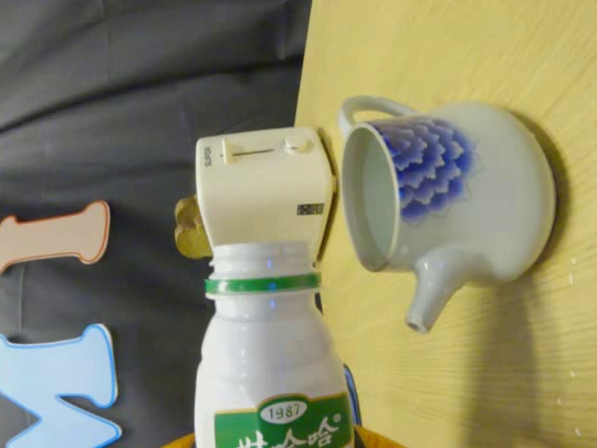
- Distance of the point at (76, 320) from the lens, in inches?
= 21.8
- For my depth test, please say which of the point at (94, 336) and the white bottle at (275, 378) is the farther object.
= point at (94, 336)
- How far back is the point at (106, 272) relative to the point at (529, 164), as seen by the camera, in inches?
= 19.5
